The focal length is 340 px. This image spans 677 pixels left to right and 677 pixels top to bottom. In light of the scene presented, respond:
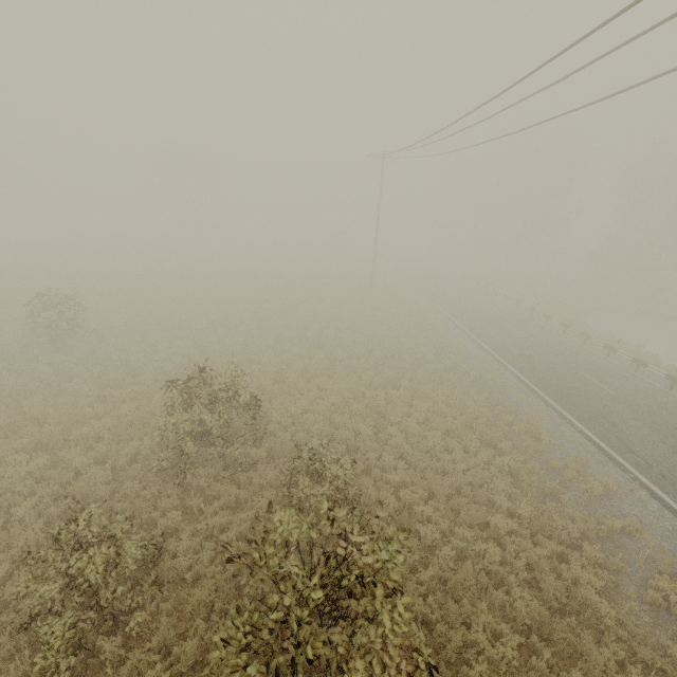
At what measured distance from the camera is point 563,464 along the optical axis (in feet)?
38.2

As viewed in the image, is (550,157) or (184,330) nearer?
(184,330)

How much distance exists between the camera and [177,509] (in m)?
9.17

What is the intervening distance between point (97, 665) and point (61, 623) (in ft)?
4.08

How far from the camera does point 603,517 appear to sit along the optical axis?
30.4 feet

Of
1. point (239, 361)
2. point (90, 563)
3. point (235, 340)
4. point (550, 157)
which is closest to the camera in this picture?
point (90, 563)

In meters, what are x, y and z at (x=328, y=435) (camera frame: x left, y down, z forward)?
(0.36, 3.50, 12.23)

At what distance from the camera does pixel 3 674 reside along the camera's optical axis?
5879 millimetres

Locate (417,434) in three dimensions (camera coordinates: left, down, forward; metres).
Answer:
(-2.92, 3.54, 12.52)

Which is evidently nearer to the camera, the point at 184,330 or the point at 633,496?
the point at 633,496

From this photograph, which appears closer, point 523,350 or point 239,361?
point 239,361

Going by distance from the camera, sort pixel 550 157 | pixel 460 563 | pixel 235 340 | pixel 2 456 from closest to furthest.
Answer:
pixel 460 563, pixel 2 456, pixel 235 340, pixel 550 157

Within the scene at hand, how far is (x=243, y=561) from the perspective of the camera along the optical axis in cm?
447

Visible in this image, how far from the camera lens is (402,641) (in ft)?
14.6

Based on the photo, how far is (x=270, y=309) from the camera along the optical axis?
2564 centimetres

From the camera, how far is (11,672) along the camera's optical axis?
5.78 meters

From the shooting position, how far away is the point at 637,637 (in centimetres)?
705

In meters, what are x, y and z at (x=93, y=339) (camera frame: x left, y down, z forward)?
(13.54, 0.03, 18.72)

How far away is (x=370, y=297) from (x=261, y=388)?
61.8 feet

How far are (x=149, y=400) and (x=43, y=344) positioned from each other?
7.33m
